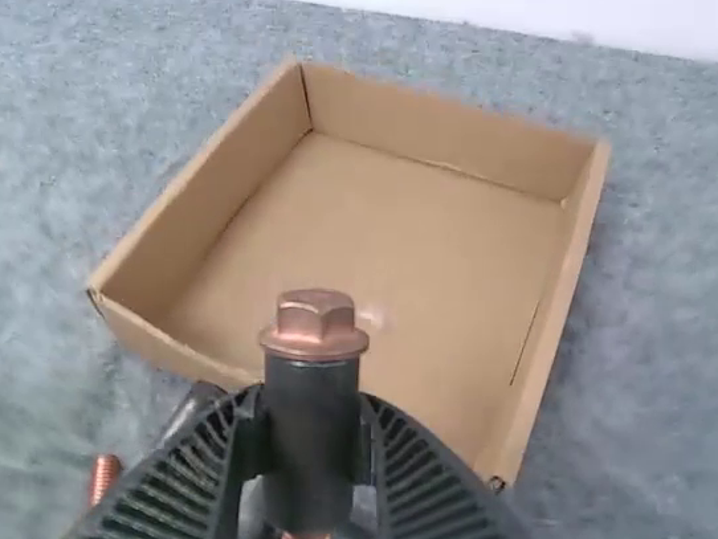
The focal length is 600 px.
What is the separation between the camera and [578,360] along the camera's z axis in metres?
0.238

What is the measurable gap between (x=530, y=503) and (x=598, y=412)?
0.147 ft

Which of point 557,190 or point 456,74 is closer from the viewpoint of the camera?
point 557,190

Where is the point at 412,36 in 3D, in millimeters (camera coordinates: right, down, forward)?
(34, -149, 387)

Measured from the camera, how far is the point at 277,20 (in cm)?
40.0

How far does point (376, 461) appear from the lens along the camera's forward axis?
0.102m

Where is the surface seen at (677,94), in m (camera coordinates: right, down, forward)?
(0.176, -0.097, 0.337)

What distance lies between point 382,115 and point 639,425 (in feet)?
0.592

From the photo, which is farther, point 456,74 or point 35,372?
point 456,74

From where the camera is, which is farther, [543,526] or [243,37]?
[243,37]

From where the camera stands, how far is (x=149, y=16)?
407 millimetres

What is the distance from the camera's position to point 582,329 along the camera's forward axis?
246mm

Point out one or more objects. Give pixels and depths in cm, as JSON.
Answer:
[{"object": "copper bolt", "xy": [314, 323], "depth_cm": 11.3}, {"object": "open cardboard box", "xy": [440, 245], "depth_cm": 27.7}, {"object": "black sleeve", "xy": [309, 425], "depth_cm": 11.4}]

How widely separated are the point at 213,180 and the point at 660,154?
22.2 cm

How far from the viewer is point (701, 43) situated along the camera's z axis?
0.368 meters

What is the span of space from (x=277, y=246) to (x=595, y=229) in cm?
14.7

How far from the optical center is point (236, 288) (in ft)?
0.877

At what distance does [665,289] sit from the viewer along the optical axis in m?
0.256
